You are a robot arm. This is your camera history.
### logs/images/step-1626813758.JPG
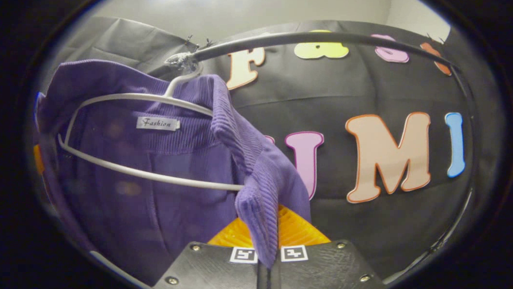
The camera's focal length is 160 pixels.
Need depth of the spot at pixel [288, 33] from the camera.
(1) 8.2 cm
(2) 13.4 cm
(2) 13.4 cm

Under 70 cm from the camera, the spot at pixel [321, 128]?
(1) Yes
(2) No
(1) Yes

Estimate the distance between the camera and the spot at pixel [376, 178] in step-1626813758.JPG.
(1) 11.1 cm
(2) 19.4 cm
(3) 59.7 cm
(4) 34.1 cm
(4) 34.1 cm

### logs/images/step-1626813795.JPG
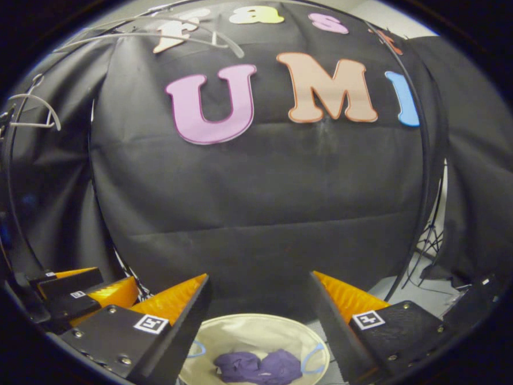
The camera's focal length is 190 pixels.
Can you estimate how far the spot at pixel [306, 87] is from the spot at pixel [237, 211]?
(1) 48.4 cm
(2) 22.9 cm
(1) 48.4 cm

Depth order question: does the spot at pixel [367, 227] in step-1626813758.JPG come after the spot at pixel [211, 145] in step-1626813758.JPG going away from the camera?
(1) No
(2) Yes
(2) Yes

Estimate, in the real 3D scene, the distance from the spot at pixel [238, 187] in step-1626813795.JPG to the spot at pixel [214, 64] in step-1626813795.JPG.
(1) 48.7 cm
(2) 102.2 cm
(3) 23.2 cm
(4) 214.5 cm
(1) 48.7 cm

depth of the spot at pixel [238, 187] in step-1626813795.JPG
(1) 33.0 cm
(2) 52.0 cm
(2) 52.0 cm

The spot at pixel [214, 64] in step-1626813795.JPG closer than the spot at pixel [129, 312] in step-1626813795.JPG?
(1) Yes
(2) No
(2) No

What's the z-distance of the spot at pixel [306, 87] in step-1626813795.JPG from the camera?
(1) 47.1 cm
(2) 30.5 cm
(1) 47.1 cm

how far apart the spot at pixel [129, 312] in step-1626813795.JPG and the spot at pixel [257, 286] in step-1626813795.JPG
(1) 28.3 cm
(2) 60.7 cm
(2) 60.7 cm

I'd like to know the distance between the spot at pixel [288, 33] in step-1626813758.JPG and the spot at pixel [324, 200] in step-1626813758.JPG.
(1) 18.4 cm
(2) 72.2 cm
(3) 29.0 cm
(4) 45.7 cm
(4) 45.7 cm

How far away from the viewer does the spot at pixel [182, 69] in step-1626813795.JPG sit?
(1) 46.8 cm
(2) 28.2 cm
(1) 46.8 cm

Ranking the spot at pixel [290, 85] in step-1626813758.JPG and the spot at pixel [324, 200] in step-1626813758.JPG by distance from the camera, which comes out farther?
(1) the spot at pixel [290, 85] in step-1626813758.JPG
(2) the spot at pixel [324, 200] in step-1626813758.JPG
(1) the spot at pixel [290, 85] in step-1626813758.JPG

